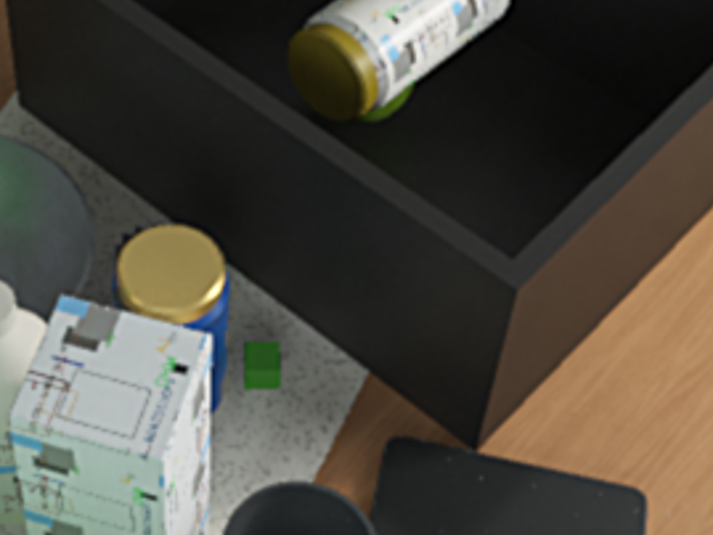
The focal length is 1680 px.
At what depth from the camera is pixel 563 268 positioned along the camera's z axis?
940 millimetres

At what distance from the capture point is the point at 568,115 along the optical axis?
1188mm

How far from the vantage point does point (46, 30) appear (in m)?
1.062

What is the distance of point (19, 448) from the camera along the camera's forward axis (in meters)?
0.802

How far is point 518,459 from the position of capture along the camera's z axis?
3.388 ft

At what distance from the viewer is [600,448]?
1.042 m

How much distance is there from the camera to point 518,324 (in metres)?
0.933

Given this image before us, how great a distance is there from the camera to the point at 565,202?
1143mm

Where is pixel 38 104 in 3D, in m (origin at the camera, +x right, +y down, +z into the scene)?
(-0.218, -0.112, 1.138)

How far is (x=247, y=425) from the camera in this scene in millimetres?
1028
